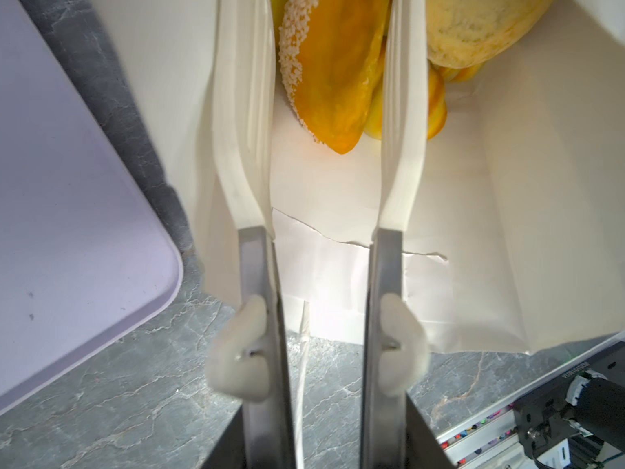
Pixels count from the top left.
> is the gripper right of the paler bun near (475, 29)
no
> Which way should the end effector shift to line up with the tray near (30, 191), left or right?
left
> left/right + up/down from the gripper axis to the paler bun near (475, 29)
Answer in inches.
3.2 in to the right, 4.5 in up
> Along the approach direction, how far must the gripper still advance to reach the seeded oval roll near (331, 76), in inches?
4.3 in
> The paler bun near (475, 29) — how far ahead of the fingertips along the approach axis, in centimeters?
10.8 cm
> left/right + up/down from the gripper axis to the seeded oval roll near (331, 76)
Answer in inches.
0.3 in to the right, 3.7 in up
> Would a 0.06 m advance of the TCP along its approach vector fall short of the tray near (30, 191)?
yes
